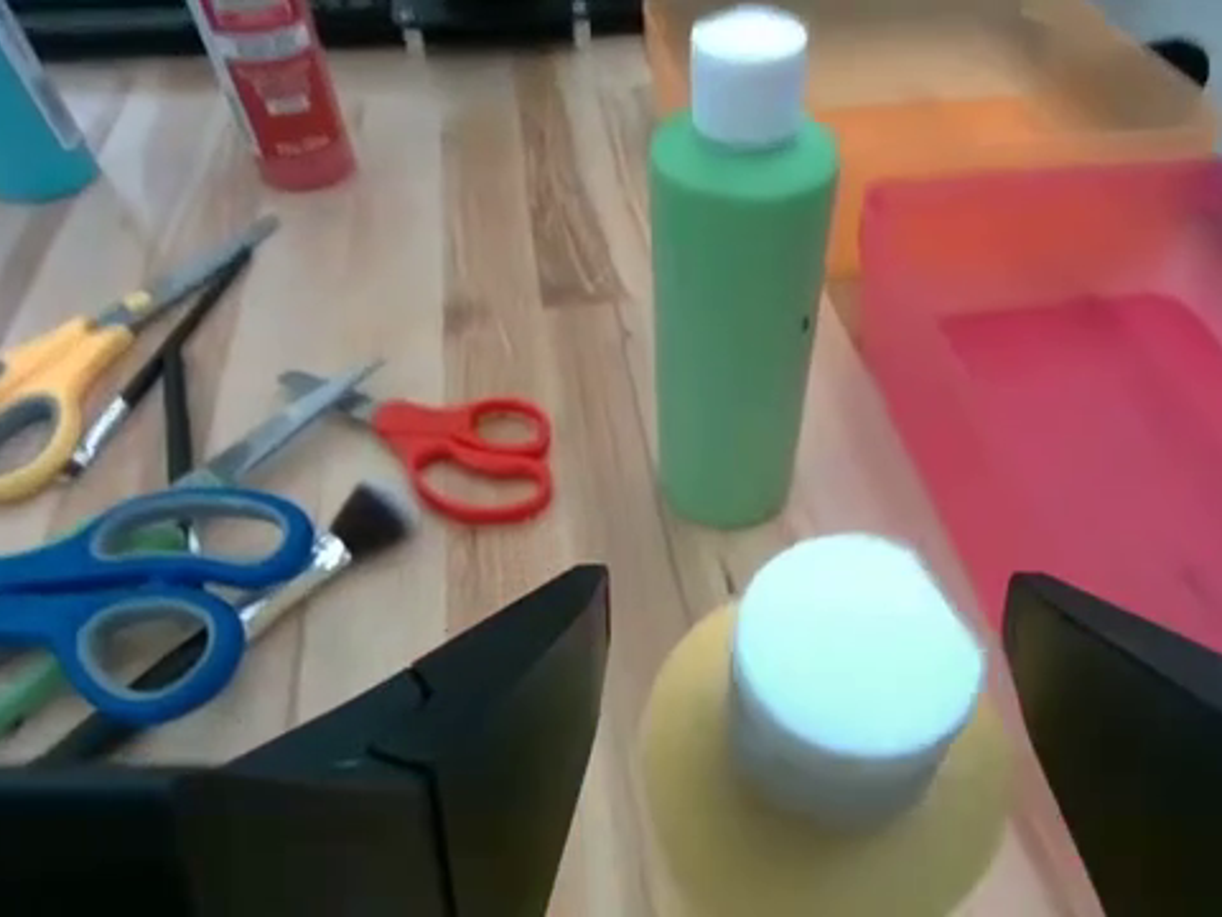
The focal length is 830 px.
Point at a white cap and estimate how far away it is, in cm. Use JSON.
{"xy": [747, 42], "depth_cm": 18.7}
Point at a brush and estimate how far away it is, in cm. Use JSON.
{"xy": [372, 518], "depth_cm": 28.1}
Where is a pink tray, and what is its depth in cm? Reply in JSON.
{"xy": [1218, 436], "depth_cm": 34.3}
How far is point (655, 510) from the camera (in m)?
0.30
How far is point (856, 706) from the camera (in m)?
0.08
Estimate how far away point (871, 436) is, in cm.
33.5
